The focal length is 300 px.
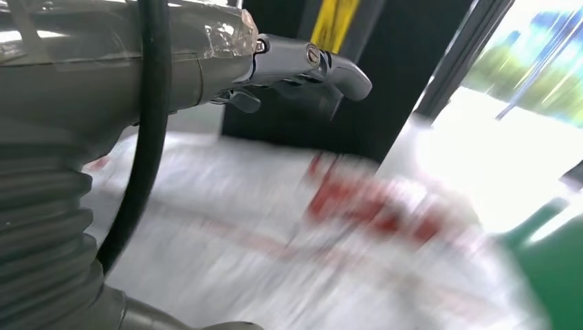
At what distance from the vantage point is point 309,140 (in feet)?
0.760

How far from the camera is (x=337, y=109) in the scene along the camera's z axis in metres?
0.213

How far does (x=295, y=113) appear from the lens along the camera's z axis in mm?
224

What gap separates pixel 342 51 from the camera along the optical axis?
0.192 meters
